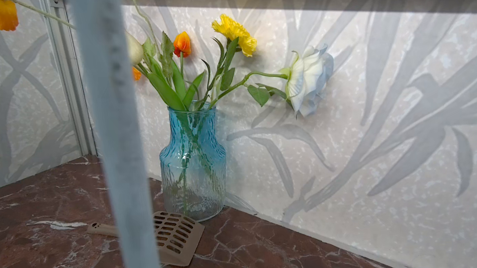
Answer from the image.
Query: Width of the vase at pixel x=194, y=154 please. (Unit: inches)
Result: 4.6 in
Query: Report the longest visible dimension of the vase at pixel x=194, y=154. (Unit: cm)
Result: 18.4 cm
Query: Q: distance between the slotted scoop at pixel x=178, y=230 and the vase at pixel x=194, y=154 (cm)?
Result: 12.3 cm
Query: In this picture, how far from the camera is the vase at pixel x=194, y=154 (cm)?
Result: 40.0 cm
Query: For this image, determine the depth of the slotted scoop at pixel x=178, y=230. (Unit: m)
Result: 0.377 m
